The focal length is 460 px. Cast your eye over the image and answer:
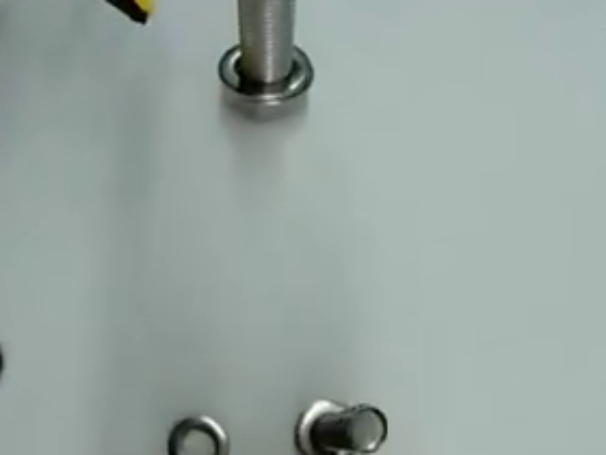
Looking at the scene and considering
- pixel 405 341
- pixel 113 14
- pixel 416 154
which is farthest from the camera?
pixel 113 14

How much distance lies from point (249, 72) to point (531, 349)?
0.478 feet

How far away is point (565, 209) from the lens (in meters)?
0.180

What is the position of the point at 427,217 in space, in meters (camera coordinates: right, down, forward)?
(0.047, -0.005, 0.170)

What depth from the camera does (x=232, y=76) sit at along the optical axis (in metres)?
0.174

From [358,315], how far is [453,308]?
0.035 metres

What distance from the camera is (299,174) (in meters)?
0.174

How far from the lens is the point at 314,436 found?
127mm

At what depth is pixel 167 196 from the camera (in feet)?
0.546

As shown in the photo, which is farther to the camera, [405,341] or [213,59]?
[213,59]

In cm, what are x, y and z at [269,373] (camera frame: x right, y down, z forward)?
(-1.0, 4.6, 13.9)

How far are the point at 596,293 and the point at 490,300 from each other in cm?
5.5

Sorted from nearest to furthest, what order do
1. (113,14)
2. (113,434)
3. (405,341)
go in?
(113,434) → (405,341) → (113,14)

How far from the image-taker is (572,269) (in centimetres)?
16.7

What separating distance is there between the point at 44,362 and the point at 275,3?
14.3 cm

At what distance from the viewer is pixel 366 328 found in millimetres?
149

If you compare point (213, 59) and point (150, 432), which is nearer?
point (150, 432)

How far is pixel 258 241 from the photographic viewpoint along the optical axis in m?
0.160

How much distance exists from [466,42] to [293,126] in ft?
0.380

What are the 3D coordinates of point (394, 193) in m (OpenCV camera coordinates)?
(0.035, -0.013, 0.173)

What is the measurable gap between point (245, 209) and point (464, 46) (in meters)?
0.150

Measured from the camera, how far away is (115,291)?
14.8 cm

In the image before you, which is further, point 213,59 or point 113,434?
point 213,59
